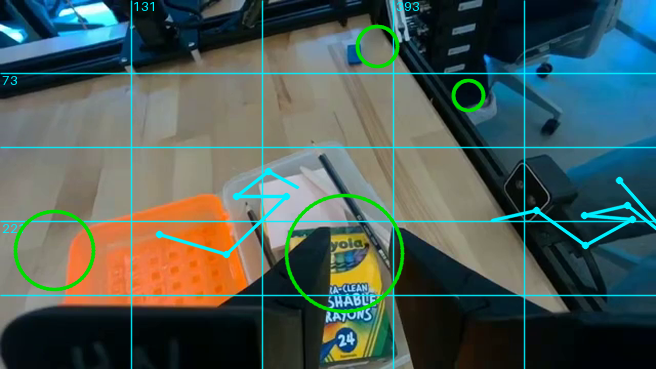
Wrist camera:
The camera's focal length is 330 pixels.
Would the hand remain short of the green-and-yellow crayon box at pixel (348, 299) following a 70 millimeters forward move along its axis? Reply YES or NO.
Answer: YES
